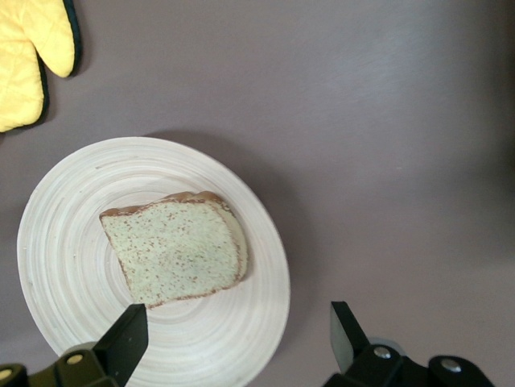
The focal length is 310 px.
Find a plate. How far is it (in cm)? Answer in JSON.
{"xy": [72, 273], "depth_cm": 35.5}
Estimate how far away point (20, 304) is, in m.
0.407
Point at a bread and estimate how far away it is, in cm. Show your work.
Location: (178, 250)
Endpoints: (165, 197), (188, 298)
Size in the image = sqrt((188 - 165)^2 + (298 - 197)^2) = 104 px
Real size: about 11.1 cm
Depth = focal length * real size / size in the image = 310 * 11.1 / 104 = 33.1 cm
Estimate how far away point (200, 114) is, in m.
0.326
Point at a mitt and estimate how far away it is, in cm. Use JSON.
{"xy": [29, 56], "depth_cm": 32.7}
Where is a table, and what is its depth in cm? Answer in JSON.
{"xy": [387, 121], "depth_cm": 29.9}
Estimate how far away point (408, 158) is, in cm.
30.2
